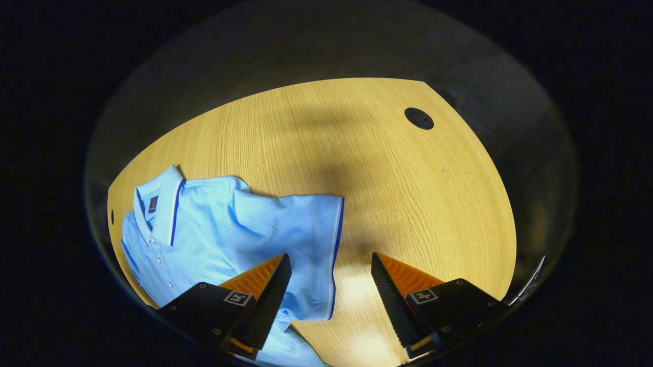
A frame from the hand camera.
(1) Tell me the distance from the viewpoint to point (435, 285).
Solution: 6.9 cm
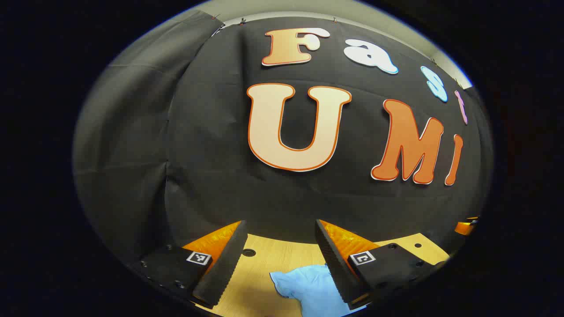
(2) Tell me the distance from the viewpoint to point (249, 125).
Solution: 49.0 cm
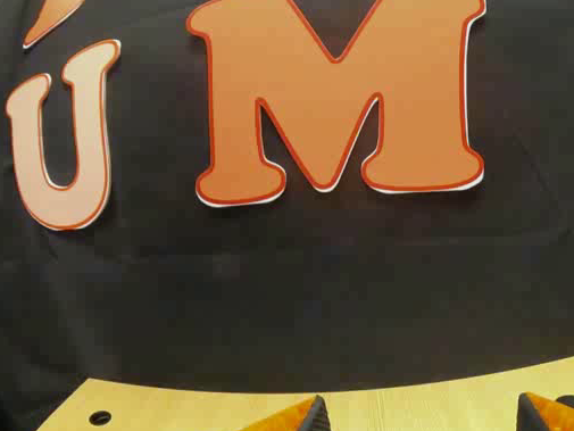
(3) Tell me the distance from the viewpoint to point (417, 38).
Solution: 35.6 cm
